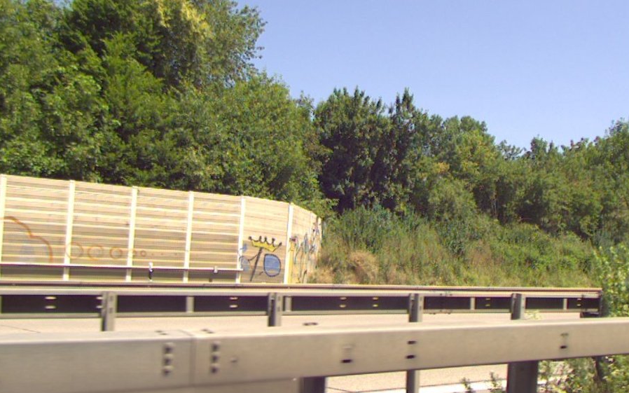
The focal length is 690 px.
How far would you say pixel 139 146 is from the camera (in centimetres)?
2527

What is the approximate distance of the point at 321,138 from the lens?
121 ft

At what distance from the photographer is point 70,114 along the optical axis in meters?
24.1

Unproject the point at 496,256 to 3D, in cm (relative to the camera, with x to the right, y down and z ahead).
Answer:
(980, 311, 3713)

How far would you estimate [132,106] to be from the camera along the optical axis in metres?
26.3

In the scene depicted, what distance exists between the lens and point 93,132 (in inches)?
943

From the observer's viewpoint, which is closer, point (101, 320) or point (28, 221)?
point (101, 320)

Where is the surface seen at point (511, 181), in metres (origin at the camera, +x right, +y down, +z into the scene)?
(12.04, -0.83, 42.63)

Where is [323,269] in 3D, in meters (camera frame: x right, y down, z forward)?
(0.41, 3.05, 29.85)

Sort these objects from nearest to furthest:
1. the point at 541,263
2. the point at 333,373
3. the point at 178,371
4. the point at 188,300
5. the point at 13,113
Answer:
the point at 178,371, the point at 333,373, the point at 188,300, the point at 13,113, the point at 541,263

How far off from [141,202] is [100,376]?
70.0 feet

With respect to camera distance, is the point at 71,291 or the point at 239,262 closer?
the point at 71,291

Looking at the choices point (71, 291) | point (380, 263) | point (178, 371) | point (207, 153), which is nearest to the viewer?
point (178, 371)

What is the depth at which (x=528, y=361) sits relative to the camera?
3.35 m

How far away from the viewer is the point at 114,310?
460 centimetres

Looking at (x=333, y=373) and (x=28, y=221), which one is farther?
(x=28, y=221)

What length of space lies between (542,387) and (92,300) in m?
4.58

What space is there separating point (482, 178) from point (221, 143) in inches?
782

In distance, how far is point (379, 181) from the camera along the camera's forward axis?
3795 cm

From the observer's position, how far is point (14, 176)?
2088 centimetres

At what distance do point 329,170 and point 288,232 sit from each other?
10856 mm

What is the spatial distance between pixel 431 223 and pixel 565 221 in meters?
13.5

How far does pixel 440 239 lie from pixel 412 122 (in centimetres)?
657
